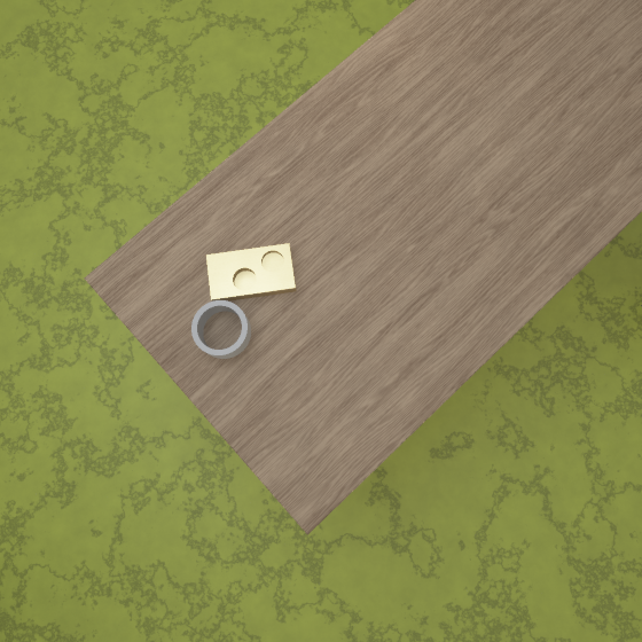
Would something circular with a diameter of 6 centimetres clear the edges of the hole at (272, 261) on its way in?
Nope
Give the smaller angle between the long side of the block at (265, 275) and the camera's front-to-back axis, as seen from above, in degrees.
About 84 degrees
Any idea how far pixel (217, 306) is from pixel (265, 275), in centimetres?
About 10 centimetres
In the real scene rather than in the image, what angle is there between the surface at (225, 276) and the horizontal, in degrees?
About 0 degrees
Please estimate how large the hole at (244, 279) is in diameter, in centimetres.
About 4 centimetres
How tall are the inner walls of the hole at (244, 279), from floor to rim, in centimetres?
About 2 centimetres
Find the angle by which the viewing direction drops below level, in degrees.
About 79 degrees
